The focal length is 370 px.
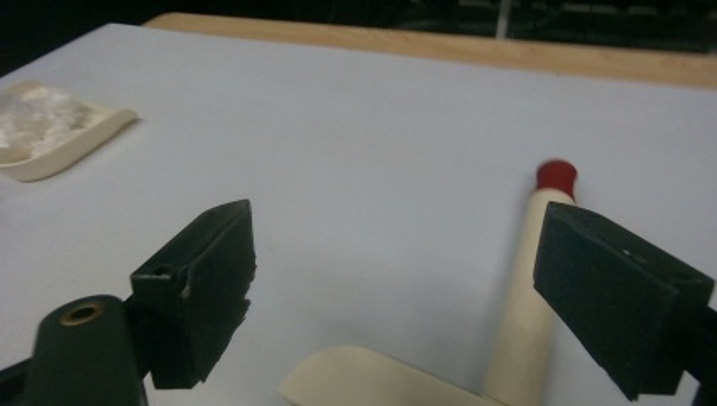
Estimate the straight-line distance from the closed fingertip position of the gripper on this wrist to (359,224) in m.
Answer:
0.111

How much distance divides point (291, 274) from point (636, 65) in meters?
0.369

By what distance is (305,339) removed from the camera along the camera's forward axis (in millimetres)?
179

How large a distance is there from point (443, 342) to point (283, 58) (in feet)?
1.082

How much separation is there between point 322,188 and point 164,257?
0.595ft

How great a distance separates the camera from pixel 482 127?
0.894 feet

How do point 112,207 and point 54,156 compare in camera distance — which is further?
point 54,156

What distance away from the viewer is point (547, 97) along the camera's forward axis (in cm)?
29.0

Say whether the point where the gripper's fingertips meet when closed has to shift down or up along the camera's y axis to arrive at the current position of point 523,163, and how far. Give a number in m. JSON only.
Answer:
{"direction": "up", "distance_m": 0.035}

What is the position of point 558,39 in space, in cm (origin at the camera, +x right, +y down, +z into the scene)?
(85.5, -69.6, 154.3)

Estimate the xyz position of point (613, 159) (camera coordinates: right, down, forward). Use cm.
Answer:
(16.6, -2.9, 23.6)

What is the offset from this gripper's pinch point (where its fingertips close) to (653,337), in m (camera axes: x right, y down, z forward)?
(0.041, 0.014, -0.051)

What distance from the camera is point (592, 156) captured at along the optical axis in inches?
9.46

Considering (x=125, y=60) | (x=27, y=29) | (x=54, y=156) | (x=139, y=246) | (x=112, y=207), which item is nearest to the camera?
(x=139, y=246)

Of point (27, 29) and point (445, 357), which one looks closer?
point (445, 357)

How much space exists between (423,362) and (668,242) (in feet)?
0.478

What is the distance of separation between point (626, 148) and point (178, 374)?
0.283 m

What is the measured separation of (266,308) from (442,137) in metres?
0.170

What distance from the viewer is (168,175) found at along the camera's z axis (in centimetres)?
27.5

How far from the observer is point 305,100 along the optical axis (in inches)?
12.82

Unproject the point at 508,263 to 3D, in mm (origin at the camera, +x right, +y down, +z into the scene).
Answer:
(80, 31, 195)

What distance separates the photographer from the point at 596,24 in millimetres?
1595

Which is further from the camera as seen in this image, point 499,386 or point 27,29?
point 27,29

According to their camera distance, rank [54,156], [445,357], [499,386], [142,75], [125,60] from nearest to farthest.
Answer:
[499,386]
[445,357]
[54,156]
[142,75]
[125,60]

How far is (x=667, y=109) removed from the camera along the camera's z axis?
264 mm

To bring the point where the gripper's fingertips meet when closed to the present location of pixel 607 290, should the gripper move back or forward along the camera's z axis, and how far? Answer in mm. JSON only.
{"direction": "back", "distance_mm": 43}

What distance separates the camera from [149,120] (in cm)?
33.1
